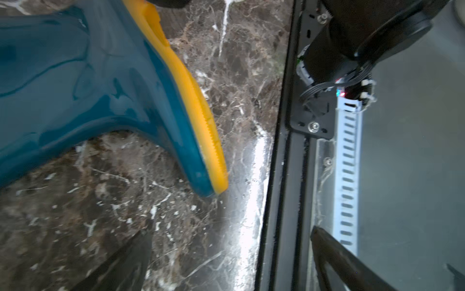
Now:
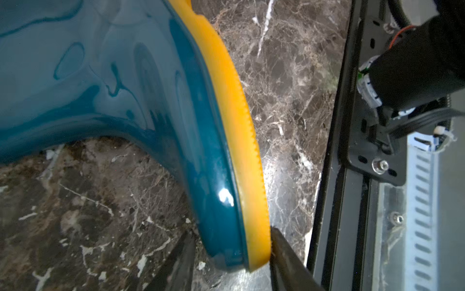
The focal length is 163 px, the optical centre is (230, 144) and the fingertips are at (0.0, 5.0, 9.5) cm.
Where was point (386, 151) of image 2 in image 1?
[318, 115]
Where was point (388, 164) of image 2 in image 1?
[318, 124]
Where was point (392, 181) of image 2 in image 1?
[325, 136]
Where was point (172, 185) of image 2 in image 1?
[166, 159]
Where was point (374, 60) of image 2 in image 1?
[307, 48]
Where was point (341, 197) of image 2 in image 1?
[289, 153]
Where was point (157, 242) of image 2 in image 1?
[161, 196]
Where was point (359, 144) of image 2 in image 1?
[298, 113]
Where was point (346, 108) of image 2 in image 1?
[290, 88]
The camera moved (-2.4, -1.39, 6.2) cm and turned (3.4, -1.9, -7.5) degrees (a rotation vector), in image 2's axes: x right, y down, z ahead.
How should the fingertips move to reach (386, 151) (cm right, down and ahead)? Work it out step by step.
Same point in image 1: (318, 115)
Lens distortion: small
Without the rotation = (318, 115) rotated by (-3.4, 1.9, 7.5) degrees = (327, 137)
Disparity in x = 327 - 386 = -59 px
Pixels from centre = 327 - 230 = 97 px
Depth = (focal length × move right - pixels from centre × move ahead) / disparity = (163 × (-2.4) - 97 × 6.2) / (-59) = (-391.2 - 601.4) / (-59) = -992.6 / (-59) = 16.8 cm
Right of the camera = (x - centre x) × depth / focal length = (386 - 230) × 16.8 / 163 = 16.1 cm
Down from the camera = (y - centre y) × depth / focal length = (151 - 144) × 16.8 / 163 = 0.7 cm
Offset = (right, down, depth) - fingertips = (16.1, 0.7, 16.8) - (0.0, 5.0, 9.5) = (16.1, -4.3, 7.3) cm
Would the fingertips close on that exact spot? no
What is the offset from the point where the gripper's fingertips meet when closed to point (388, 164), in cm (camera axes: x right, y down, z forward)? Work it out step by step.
Same point in image 1: (318, 124)
Lens distortion: small
Without the rotation = (318, 124) rotated by (-3.4, 1.9, 7.5) degrees = (326, 146)
Disparity in x = 326 - 388 = -62 px
Pixels from centre = 326 - 230 = 96 px
Depth = (focal length × move right - pixels from centre × move ahead) / disparity = (163 × (-2.4) - 96 × 6.2) / (-62) = (-391.2 - 595.2) / (-62) = -986.4 / (-62) = 15.9 cm
Right of the camera ≈ 15.4 cm
Down from the camera ≈ 1.8 cm
Offset = (right, down, depth) - fingertips = (15.4, 1.8, 15.9) - (0.0, 5.0, 9.5) = (15.4, -3.2, 6.4) cm
Would the fingertips close on that exact spot? no
